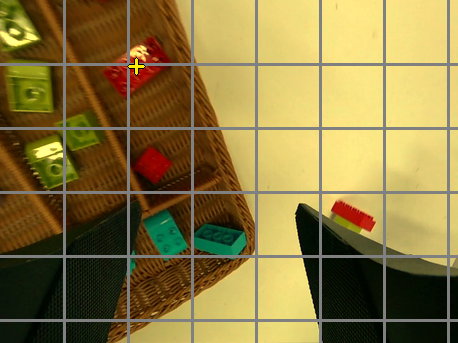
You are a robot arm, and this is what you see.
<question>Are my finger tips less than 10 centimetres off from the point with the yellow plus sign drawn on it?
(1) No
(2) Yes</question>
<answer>(1)</answer>
